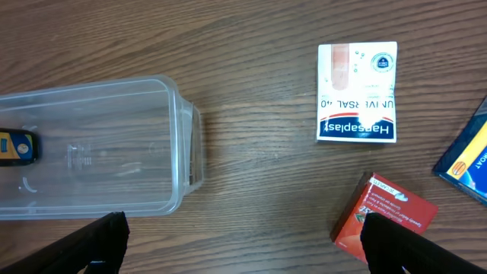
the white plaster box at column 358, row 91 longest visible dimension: 0.107 metres.
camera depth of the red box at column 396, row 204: 0.248 metres.
